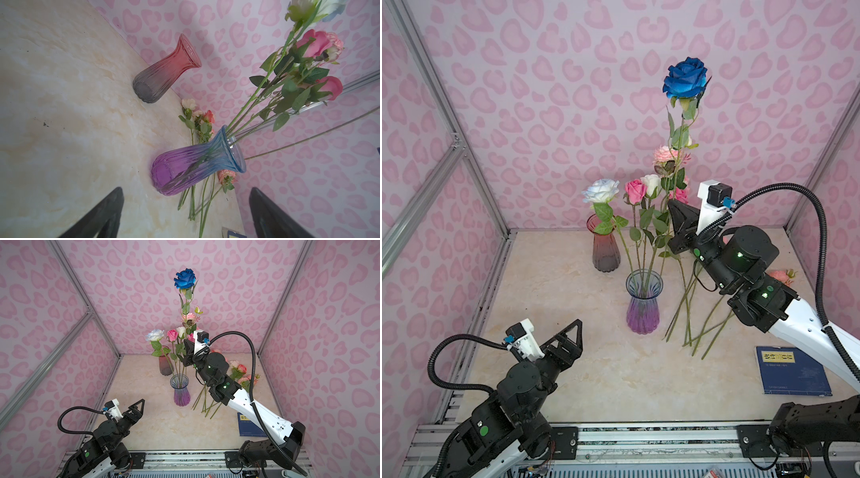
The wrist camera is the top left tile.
**Question:** Nearest to the fingers out of the empty red-to-grey vase at pixel x=164, y=71 and the purple-blue vase at pixel x=195, y=165? Answer in JSON.
**Answer:** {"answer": "purple-blue vase"}

